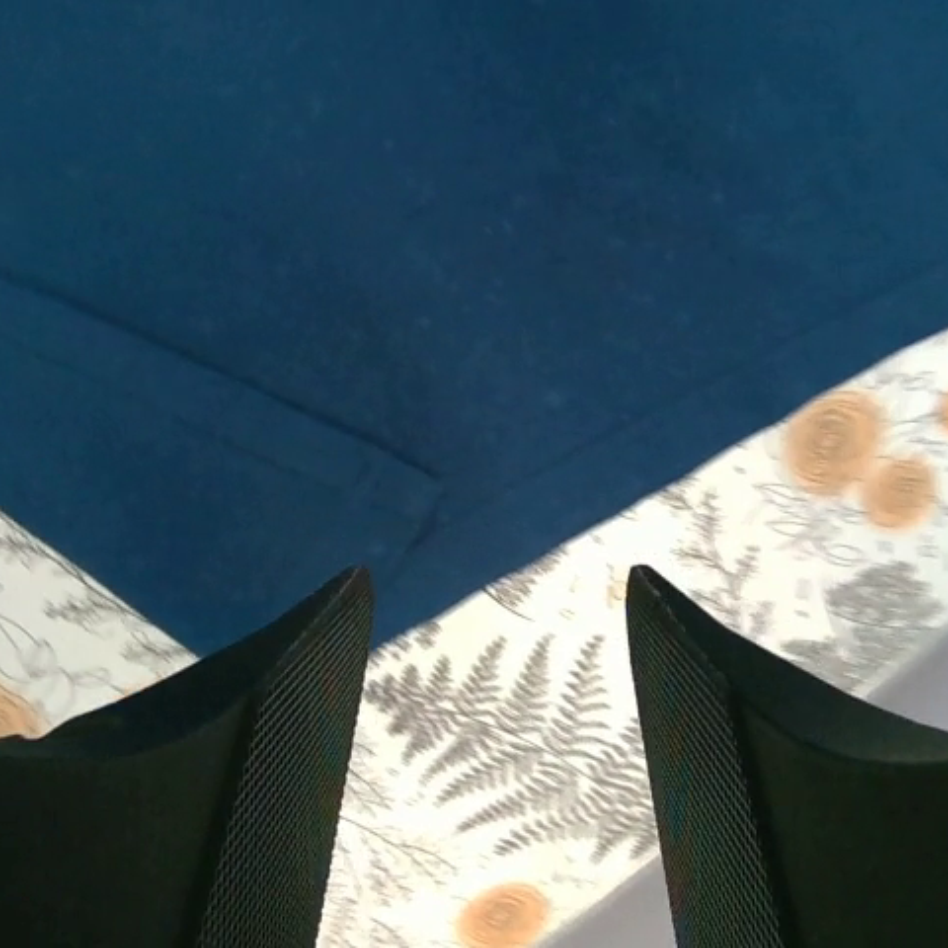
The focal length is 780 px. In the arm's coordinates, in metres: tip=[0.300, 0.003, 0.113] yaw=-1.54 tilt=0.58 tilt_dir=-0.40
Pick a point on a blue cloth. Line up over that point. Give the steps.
Blue cloth: pixel (269, 295)
Spot straight below the gripper: (415, 438)
Error right in the picture ≈ -0.039 m
Error up in the picture ≈ 0.045 m
Picture right, in the arm's axes = (cos(yaw), sin(yaw)) = (cos(-1.54), sin(-1.54)) = (0.031, -1.000)
Picture up, in the arm's axes = (-sin(yaw), cos(yaw)) = (1.000, 0.031)
Move = error right × picture right + error up × picture up = -0.039 × (0.031, -1.000) + 0.045 × (1.000, 0.031) = (0.044, 0.040) m
New position = tip + move = (0.300, 0.003) + (0.044, 0.040) = (0.344, 0.043) m
Length of the move = √(0.044² + 0.040²) = 0.059 m
Lined up before moving (within 0.02 m)? 0.059 ≥ 0.02, so no
